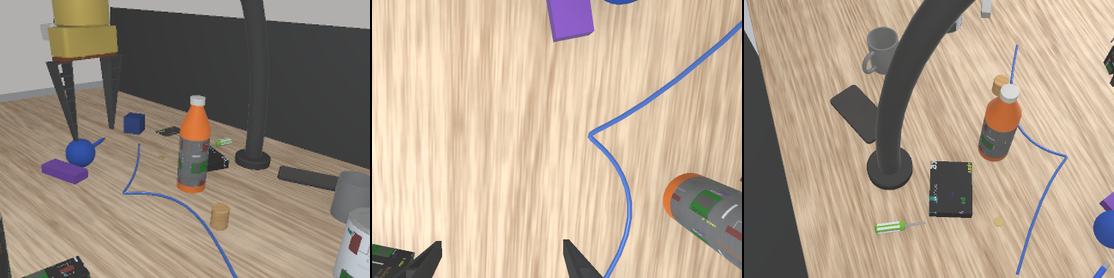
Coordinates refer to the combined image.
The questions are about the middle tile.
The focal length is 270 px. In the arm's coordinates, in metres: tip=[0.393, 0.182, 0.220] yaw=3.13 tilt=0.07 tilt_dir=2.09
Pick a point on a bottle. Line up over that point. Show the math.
Bottle: at (723, 220)
Where the gripper would land: (507, 167)
Offset right in the image: about 0.190 m
Offset up in the image: about -0.029 m
Image right, in the arm's axes = (cos(yaw), sin(yaw)) = (cos(3.13), sin(3.13)) = (-1.000, 0.012)
Image up, in the arm's axes = (-sin(yaw), cos(yaw)) = (-0.012, -1.000)
Move = offset right * image right + offset up * image up = 0.190 * (-1.000, 0.012) + (-0.029) * (-0.012, -1.000) = (-0.190, 0.031) m
Target = tip + move = (0.393, 0.182) + (-0.190, 0.031) = (0.203, 0.213) m
Distance to move = sqrt((-0.190)^2 + 0.031^2) = 0.193 m
Already lined up (within 0.02 m)? 0.193 >= 0.02, so no
